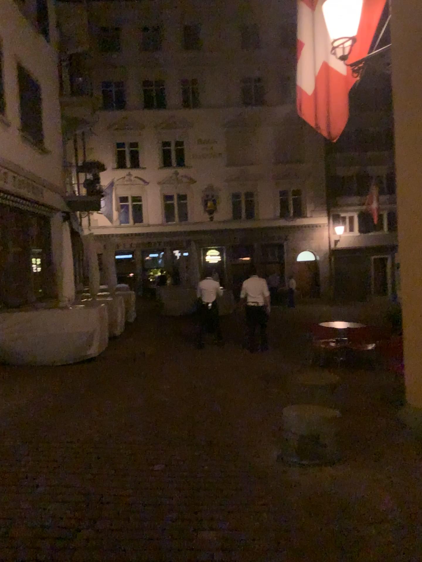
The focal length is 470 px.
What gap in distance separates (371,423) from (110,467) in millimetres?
2466

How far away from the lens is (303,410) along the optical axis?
407cm

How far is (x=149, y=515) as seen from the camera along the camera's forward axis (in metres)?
3.02

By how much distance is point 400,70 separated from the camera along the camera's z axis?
167 inches

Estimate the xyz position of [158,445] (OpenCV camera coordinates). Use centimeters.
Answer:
(-46, 153, 419)

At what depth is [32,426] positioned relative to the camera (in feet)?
15.4

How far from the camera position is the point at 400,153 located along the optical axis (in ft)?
14.4

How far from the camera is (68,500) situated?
3.19m

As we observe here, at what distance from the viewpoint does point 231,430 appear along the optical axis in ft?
15.1

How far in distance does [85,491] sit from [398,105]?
4.21 meters

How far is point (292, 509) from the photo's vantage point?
10.1 ft

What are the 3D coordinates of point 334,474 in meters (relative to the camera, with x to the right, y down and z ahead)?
(0.94, 1.51, 3.52)

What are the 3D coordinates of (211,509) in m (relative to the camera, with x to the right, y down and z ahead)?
(0.01, 1.56, 3.10)

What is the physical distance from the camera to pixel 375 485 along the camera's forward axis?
131 inches
